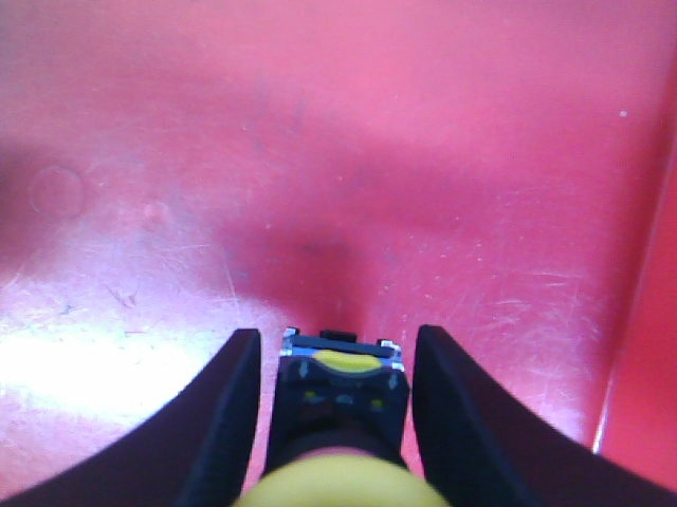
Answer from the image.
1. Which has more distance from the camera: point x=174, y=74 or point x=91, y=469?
point x=174, y=74
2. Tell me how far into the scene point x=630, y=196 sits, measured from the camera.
approx. 16.0 cm
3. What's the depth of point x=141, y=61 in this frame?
approx. 15.6 cm
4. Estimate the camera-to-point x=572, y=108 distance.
approx. 15.9 cm
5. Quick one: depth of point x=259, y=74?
approx. 15.7 cm
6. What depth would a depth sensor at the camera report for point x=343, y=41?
approx. 15.7 cm
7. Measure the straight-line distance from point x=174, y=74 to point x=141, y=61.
approx. 1.0 cm
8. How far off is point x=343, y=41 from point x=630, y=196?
approx. 9.9 cm
